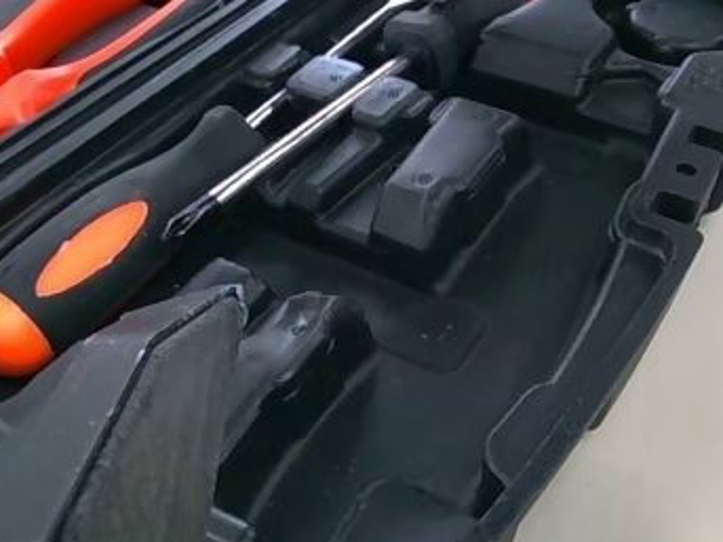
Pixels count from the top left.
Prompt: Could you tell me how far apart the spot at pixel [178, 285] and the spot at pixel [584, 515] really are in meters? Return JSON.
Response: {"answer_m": 0.104}

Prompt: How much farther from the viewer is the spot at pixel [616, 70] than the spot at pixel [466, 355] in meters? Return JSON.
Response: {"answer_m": 0.049}

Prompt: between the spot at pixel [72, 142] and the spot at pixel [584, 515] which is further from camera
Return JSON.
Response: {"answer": "spot at pixel [72, 142]"}

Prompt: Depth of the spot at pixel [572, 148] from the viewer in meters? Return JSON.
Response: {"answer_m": 0.223}

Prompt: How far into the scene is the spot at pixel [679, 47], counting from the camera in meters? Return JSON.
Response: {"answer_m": 0.231}

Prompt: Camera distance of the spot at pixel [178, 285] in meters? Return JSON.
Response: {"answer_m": 0.197}

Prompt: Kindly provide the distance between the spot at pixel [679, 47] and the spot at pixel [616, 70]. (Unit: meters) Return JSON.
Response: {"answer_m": 0.022}

